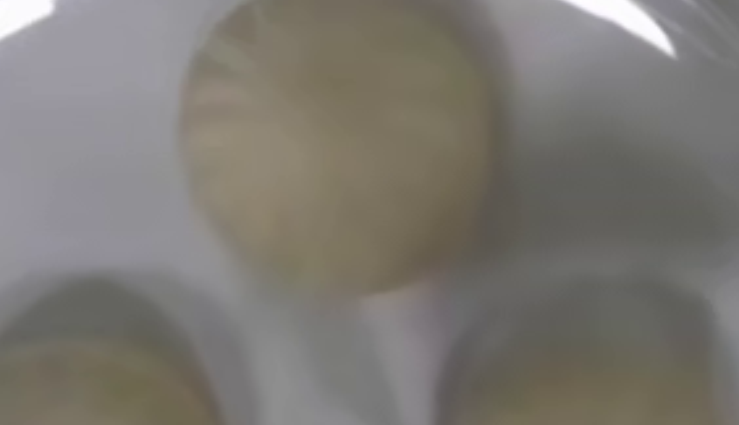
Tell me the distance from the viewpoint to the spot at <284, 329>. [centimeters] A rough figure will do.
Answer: 24
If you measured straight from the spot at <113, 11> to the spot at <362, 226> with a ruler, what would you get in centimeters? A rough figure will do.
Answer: 8
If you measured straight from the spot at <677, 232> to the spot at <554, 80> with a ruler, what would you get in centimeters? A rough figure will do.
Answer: 5
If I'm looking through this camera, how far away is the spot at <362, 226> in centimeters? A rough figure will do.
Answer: 22
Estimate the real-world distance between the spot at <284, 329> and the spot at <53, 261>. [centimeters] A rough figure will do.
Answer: 6
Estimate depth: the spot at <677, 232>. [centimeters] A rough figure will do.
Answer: 23
